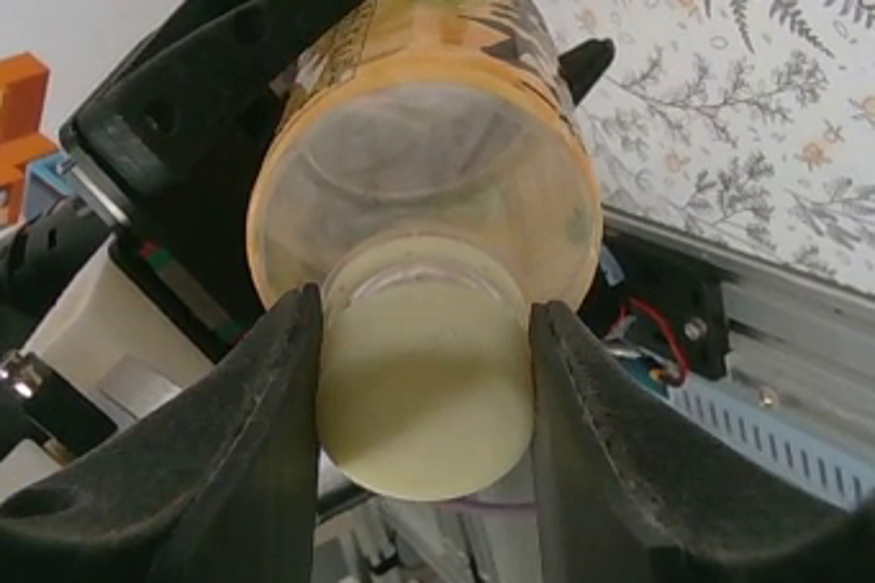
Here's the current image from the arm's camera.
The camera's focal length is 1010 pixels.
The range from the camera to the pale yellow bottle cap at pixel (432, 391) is one hundred thirty-three millimetres.
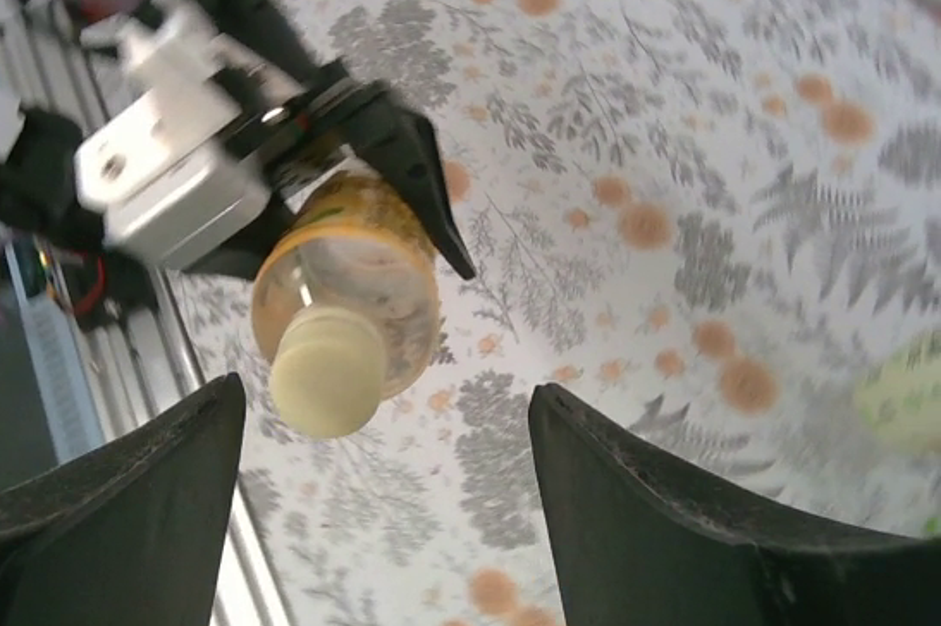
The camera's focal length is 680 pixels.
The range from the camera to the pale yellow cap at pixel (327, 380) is one hundred seventy-four millimetres.
